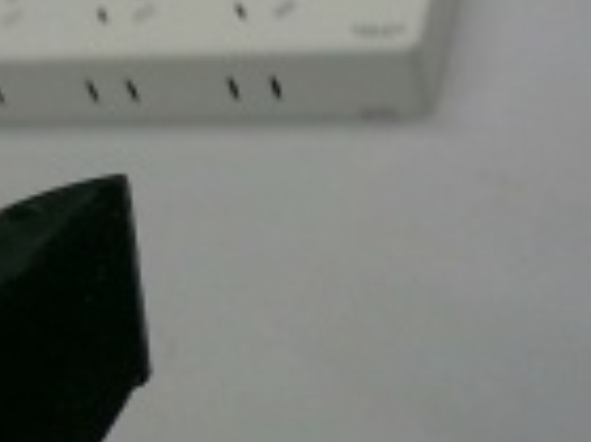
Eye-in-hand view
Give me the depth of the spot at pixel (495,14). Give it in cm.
Maybe 28.3 cm.

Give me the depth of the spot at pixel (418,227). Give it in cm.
Maybe 22.6 cm.

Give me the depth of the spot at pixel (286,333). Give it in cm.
Maybe 21.3 cm.

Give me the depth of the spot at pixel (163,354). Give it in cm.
Maybe 21.8 cm.

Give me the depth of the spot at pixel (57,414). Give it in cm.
Maybe 8.4 cm.

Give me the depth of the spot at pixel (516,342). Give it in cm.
Maybe 19.5 cm.

